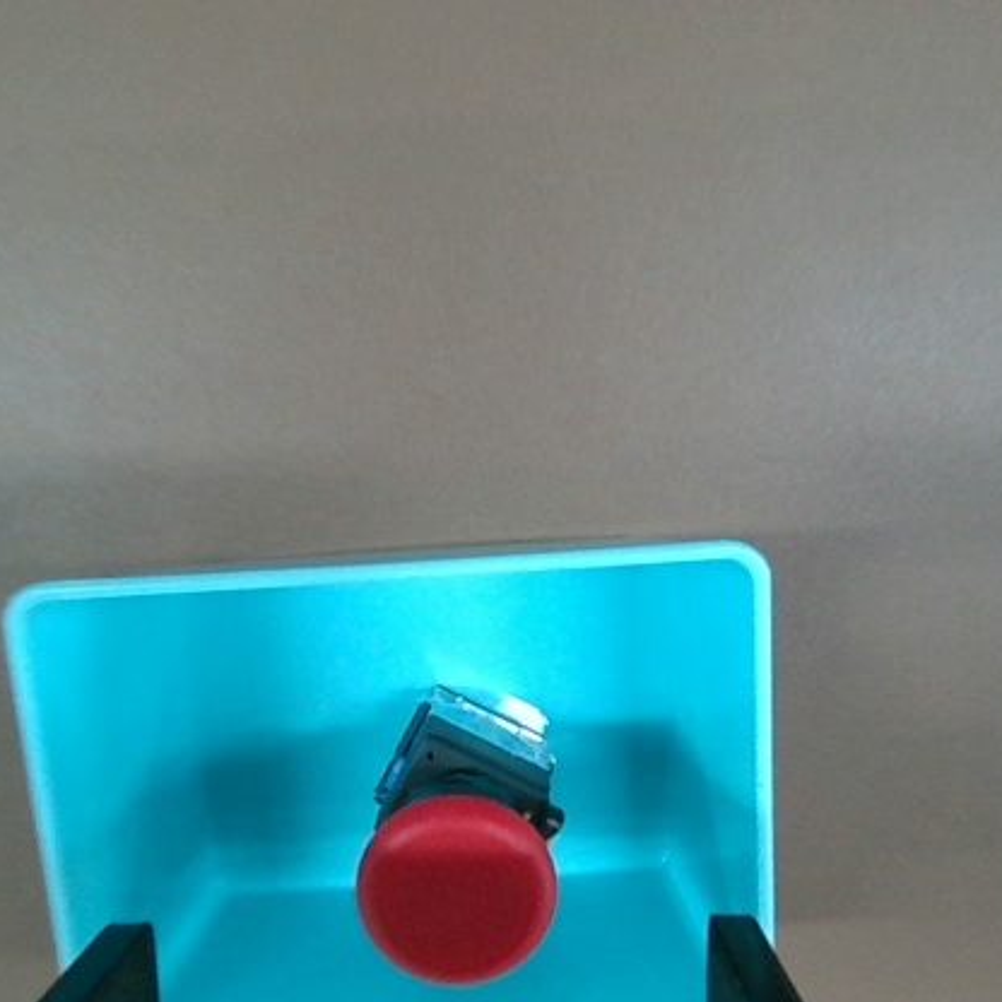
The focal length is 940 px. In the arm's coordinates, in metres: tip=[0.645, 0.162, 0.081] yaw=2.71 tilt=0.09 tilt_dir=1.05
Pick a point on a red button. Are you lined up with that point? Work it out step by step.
Red button: pixel (458, 885)
Spot straight below the gripper: (441, 916)
Error right in the image ≈ 0.003 m
Error up in the image ≈ 0.006 m
Image right, in the arm's axes = (cos(yaw), sin(yaw)) = (cos(2.71), sin(2.71)) = (-0.908, 0.418)
Image up, in the arm's axes = (-sin(yaw), cos(yaw)) = (-0.418, -0.908)
Move = error right · image right + error up · image up = 0.003 · (-0.908, 0.418) + 0.006 · (-0.418, -0.908) = (-0.005, -0.004) m
Target = tip + move = (0.645, 0.162) + (-0.005, -0.004) = (0.640, 0.158) m
Length of the move = √((-0.005)² + (-0.004)²) = 0.006 m
Lined up (within 0.02 m)? 0.006 < 0.02, so yes
